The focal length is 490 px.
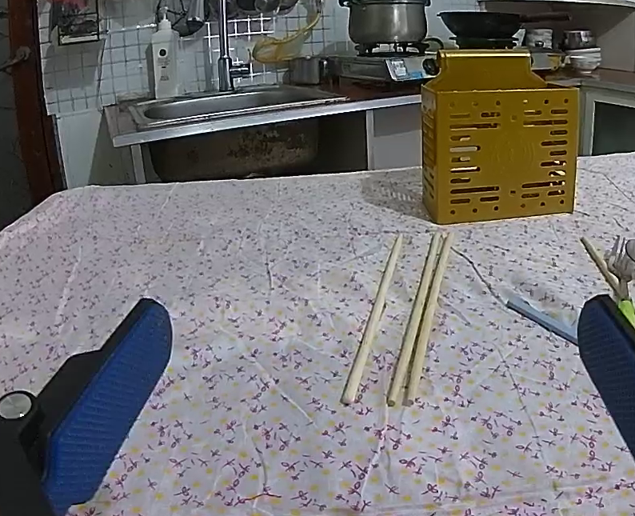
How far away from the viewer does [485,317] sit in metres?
0.318

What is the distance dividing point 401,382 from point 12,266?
37.1 centimetres

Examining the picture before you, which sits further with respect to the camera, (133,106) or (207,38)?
(207,38)

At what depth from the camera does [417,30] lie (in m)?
1.331

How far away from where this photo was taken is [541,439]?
0.213 m

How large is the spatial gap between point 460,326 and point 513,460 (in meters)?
0.121

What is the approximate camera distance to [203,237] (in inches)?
18.47

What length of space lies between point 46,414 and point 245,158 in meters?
1.113

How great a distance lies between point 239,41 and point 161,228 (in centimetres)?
115.6

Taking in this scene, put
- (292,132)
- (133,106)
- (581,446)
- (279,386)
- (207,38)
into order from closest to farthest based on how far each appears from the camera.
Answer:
1. (581,446)
2. (279,386)
3. (292,132)
4. (133,106)
5. (207,38)

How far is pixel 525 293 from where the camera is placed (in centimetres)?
33.6

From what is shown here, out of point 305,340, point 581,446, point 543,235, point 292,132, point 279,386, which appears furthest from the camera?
point 292,132

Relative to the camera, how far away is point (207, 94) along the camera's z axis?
1426 millimetres

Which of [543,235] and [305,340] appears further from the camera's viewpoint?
[543,235]

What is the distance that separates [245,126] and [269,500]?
101.2 centimetres

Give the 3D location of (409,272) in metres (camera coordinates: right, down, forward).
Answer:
(0.071, 0.012, 0.386)

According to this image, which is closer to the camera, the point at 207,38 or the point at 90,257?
the point at 90,257

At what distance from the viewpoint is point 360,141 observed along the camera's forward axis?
1.222 metres

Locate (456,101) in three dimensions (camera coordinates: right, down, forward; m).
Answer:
(0.125, -0.140, 0.418)

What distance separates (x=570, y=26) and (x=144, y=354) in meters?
2.441

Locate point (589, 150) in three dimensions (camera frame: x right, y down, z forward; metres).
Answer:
(0.966, -0.357, 1.539)

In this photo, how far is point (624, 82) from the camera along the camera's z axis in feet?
4.504

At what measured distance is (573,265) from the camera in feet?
1.199
